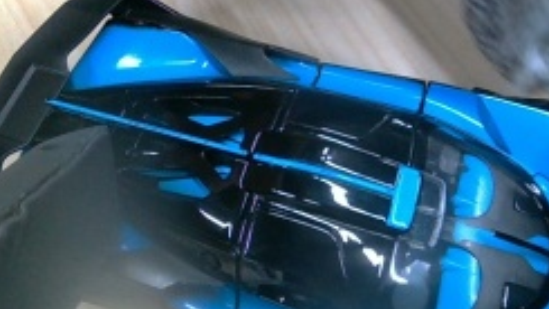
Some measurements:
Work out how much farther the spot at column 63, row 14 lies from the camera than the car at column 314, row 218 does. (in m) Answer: 0.025
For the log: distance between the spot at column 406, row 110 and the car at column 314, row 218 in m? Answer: 0.032
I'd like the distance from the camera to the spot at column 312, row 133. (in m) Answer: 0.095
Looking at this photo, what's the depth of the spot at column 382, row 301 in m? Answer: 0.087
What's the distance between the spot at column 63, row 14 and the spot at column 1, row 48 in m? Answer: 0.056
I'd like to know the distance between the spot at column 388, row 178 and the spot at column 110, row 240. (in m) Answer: 0.049
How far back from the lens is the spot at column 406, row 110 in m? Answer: 0.102
